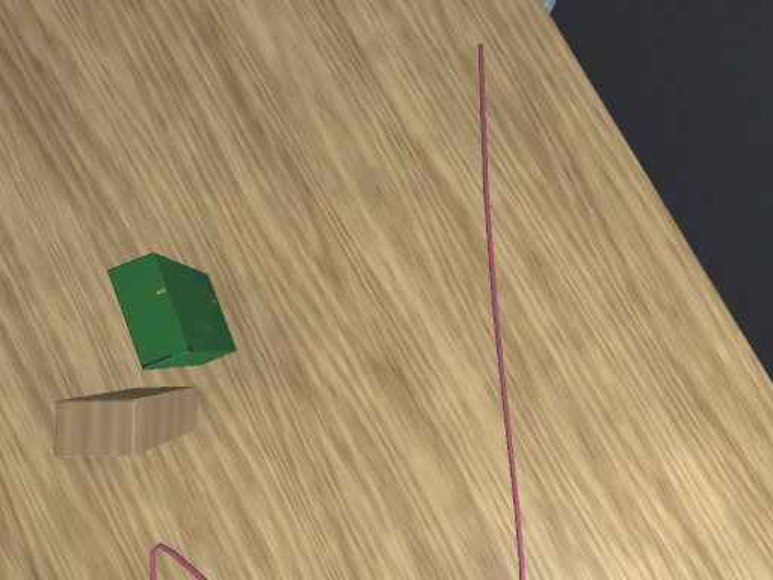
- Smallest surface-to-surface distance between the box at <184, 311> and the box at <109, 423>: 0.013 m
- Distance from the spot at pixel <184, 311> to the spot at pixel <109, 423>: 0.061 m
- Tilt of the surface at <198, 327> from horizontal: 90 degrees
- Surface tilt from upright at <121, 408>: 88 degrees
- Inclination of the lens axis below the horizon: 84 degrees
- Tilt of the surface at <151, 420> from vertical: 0 degrees
